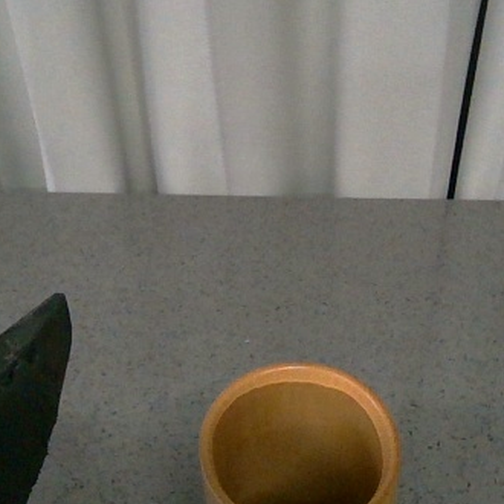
### In the eye-in-hand camera, how far vertically is the holder @ x=298, y=451 from the gripper's approach line? (in inches)
7.9in down.

### if the hand moves 3in straight ahead, does it still fall short of the holder @ x=298, y=451
True or false?
True.

